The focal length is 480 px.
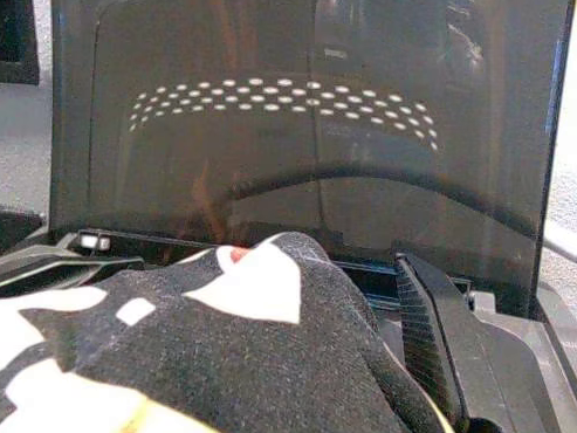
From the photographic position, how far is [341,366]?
0.205 ft

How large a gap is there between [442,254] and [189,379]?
32.3cm

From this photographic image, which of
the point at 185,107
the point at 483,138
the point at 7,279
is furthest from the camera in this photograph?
the point at 185,107

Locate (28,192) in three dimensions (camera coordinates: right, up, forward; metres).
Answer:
(-0.334, 0.032, 0.615)

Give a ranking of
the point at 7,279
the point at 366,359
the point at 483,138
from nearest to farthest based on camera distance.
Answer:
the point at 366,359 → the point at 7,279 → the point at 483,138

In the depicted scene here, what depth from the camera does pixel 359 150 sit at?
36.1cm

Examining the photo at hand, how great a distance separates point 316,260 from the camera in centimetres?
7.6

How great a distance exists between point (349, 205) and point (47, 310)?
1.030 ft

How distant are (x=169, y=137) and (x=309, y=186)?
13.2 cm

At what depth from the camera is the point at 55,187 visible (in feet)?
1.487

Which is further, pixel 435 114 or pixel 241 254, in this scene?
pixel 435 114

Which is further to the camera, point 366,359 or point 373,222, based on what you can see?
point 373,222

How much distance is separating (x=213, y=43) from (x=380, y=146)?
164 mm

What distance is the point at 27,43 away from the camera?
58.4 cm

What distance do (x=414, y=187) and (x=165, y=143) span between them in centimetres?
21.4

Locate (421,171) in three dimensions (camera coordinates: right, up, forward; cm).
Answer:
(9.8, 3.4, 34.8)

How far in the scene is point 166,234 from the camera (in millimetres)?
432

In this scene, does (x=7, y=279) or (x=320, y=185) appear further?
(x=320, y=185)

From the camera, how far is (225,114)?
0.391m

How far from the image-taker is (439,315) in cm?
8.2

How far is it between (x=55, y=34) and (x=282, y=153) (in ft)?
0.847

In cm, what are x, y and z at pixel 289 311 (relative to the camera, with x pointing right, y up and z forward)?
(0.0, -1.3, 6.7)

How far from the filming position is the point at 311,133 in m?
0.371
